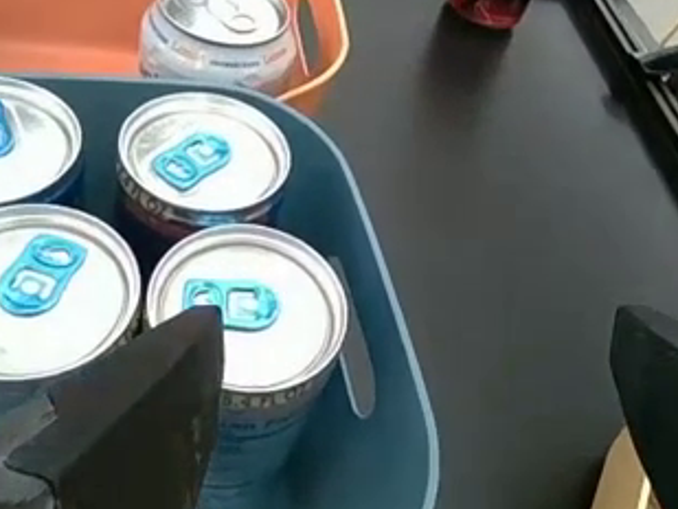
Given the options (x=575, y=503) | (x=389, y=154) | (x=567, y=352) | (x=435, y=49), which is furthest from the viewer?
(x=435, y=49)

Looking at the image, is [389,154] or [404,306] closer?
[404,306]

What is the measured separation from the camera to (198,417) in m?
0.10

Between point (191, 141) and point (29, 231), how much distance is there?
57 mm

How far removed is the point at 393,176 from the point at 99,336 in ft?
0.94

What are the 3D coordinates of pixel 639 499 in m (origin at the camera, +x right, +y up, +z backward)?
(0.105, -0.085, -0.250)

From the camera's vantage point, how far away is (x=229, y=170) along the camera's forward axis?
0.22m

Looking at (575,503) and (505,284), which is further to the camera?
(505,284)

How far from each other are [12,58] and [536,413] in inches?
14.09

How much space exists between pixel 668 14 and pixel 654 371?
2685 mm

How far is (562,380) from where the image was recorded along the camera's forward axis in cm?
37.1

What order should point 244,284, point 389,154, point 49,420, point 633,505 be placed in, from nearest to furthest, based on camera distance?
point 49,420
point 244,284
point 633,505
point 389,154

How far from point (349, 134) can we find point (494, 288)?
0.14 metres

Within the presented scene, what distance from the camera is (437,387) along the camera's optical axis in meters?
0.35

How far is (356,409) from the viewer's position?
0.23 m

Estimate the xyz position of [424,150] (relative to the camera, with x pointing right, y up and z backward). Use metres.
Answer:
(0.056, 0.068, -0.459)

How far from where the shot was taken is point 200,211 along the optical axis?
205 mm

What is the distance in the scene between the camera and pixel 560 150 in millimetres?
495

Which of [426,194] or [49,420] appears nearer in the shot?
[49,420]

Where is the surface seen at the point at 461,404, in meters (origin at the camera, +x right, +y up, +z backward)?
(0.060, -0.072, -0.347)

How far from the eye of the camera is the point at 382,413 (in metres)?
0.22

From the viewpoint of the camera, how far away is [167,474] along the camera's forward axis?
8.6 centimetres

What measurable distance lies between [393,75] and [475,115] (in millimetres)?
64
